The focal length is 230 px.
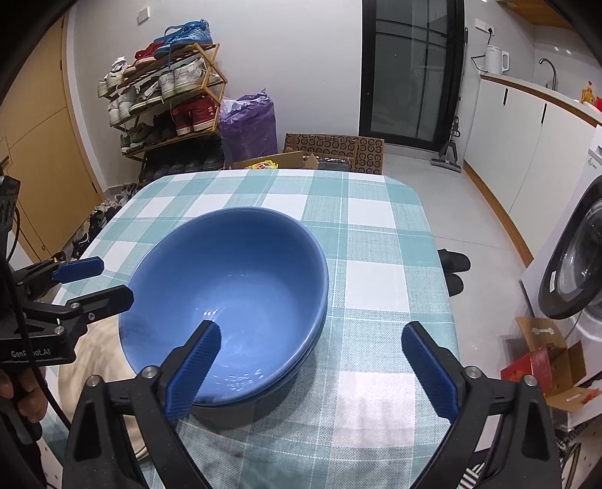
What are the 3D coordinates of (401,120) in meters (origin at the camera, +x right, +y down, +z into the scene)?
(0.752, -0.974, 1.487)

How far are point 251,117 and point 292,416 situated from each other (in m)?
0.94

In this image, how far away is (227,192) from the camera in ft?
1.47

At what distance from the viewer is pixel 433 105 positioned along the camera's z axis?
4.315ft

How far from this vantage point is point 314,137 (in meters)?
1.06

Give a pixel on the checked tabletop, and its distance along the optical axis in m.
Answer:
[376, 270], 0.283 m

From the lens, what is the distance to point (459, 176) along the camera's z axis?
143.9 cm

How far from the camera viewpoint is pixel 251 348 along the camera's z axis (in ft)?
0.63

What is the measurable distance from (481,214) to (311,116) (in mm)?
1132

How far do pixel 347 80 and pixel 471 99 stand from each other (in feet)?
3.75

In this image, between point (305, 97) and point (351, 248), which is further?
point (305, 97)

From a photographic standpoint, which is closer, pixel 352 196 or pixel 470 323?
pixel 352 196

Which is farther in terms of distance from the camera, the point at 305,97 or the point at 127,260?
the point at 305,97

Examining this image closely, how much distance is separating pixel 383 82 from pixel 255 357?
181.6 cm

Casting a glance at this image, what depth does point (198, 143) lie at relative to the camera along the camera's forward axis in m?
1.10

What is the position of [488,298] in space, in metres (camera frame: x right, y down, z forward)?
(0.757, 0.203, 0.694)

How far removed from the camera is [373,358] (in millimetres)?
202

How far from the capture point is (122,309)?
12.5 centimetres
